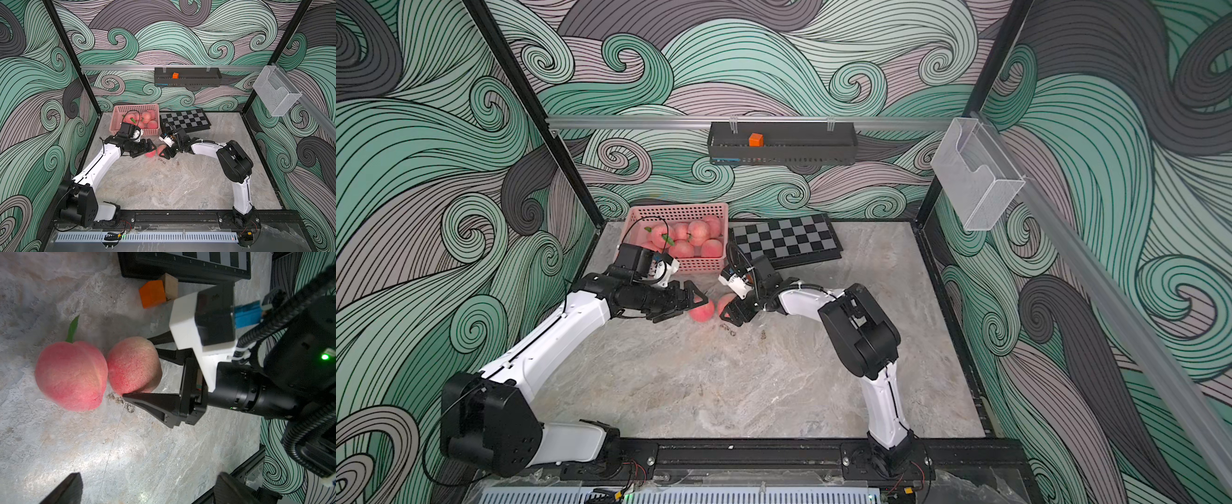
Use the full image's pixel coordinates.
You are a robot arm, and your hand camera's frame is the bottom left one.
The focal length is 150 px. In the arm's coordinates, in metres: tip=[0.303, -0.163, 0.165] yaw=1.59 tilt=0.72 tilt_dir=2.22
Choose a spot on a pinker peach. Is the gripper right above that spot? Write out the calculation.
Pinker peach: at (71, 376)
Spot straight below the gripper: (83, 421)
Gap right in the picture: about -0.024 m
Gap up in the picture: about 0.060 m
Picture right, in the arm's axes = (cos(yaw), sin(yaw)) = (cos(1.59), sin(1.59)) = (-0.019, 1.000)
Picture up, in the arm's axes = (-sin(yaw), cos(yaw)) = (-1.000, -0.019)
Move = gap right * picture right + gap up * picture up = -0.024 * (-0.019, 1.000) + 0.060 * (-1.000, -0.019) = (-0.060, -0.025) m
Goal = tip + move = (0.303, -0.163) + (-0.060, -0.025) = (0.243, -0.188) m
Distance to move = sqrt((-0.060)^2 + (-0.025)^2) = 0.065 m
Lined up (within 0.02 m)? 0.065 >= 0.02, so no
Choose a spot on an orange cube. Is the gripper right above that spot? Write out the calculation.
Orange cube: at (152, 296)
Spot straight below the gripper: (83, 421)
Gap right in the picture: about 0.104 m
Gap up in the picture: about 0.182 m
Picture right, in the arm's axes = (cos(yaw), sin(yaw)) = (cos(1.59), sin(1.59)) = (-0.019, 1.000)
Picture up, in the arm's axes = (-sin(yaw), cos(yaw)) = (-1.000, -0.019)
Move = gap right * picture right + gap up * picture up = 0.104 * (-0.019, 1.000) + 0.182 * (-1.000, -0.019) = (-0.184, 0.101) m
Goal = tip + move = (0.303, -0.163) + (-0.184, 0.101) = (0.119, -0.062) m
Distance to move = sqrt((-0.184)^2 + 0.101^2) = 0.210 m
Lined up (within 0.02 m)? 0.210 >= 0.02, so no
